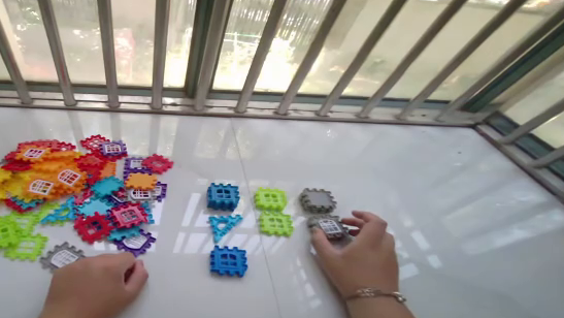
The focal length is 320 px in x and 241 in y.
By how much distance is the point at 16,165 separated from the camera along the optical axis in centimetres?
43.8

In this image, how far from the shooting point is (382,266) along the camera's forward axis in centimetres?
47.1

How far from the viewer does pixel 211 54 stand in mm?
628

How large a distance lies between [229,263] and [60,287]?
23.0 centimetres

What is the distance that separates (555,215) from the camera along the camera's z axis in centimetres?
85.7

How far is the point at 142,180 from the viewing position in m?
0.50

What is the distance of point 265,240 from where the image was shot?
516 millimetres

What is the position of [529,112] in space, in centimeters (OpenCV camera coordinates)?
(55.2, -14.1, 102.8)

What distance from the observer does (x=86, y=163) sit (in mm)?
498

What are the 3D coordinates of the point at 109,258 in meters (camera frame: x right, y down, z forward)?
(-0.209, 0.166, 0.348)

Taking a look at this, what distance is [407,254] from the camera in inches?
46.64

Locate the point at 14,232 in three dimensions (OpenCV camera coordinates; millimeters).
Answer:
(-378, 139, 362)

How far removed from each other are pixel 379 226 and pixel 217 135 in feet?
1.73

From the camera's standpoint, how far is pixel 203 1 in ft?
1.98
